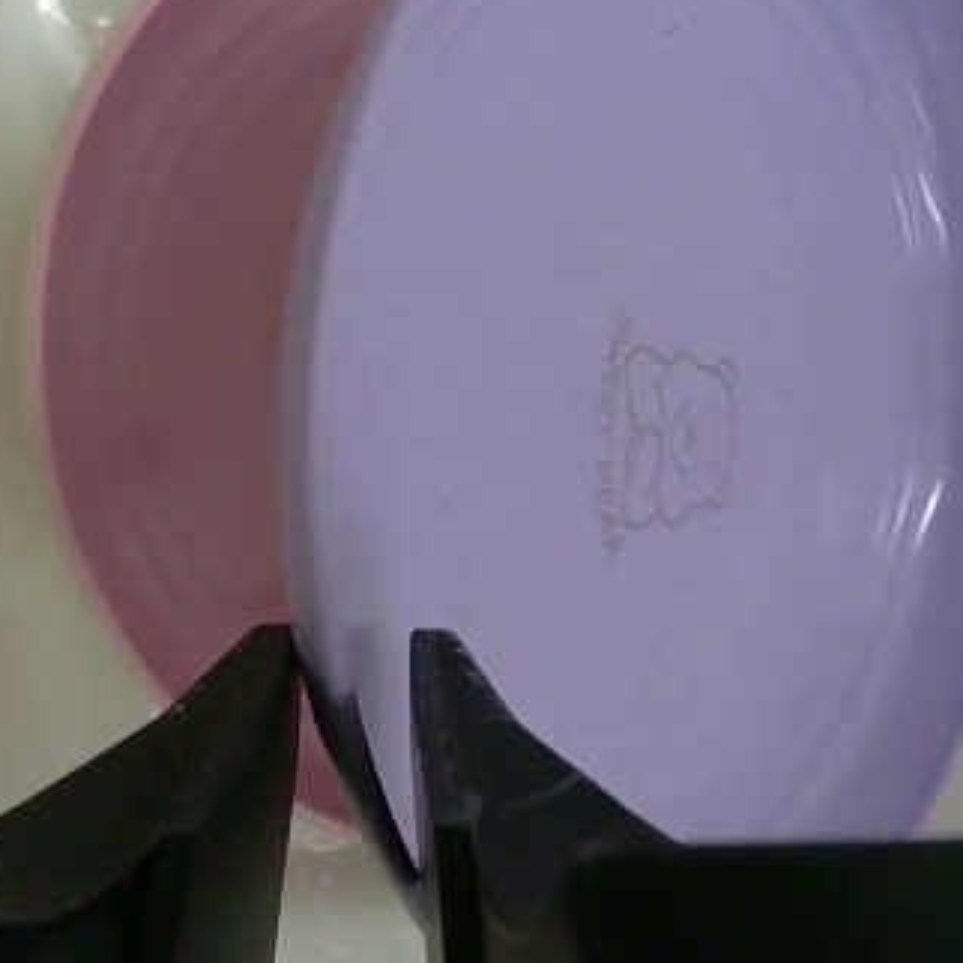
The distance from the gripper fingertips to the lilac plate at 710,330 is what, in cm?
I estimate 9.2 centimetres.
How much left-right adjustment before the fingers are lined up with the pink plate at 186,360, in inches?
1.4 inches to the left, more or less.
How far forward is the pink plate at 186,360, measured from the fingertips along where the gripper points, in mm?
Roughly 70 millimetres.
